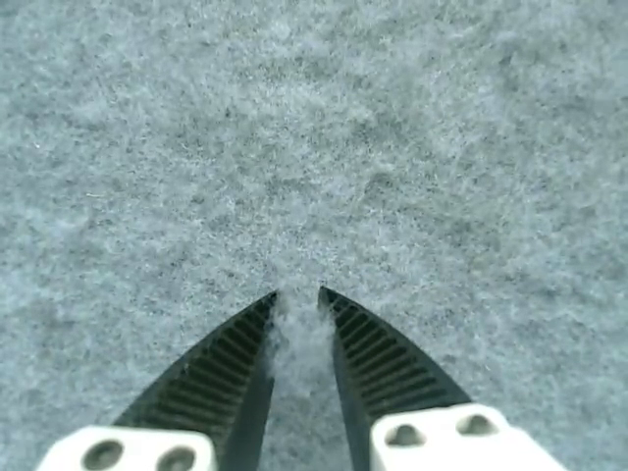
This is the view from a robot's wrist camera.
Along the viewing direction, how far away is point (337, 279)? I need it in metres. 0.135
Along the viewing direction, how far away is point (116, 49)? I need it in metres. 0.142
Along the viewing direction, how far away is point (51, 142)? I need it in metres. 0.141
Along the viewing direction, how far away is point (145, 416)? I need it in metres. 0.080
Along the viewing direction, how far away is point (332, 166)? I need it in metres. 0.137
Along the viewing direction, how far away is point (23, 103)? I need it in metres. 0.142
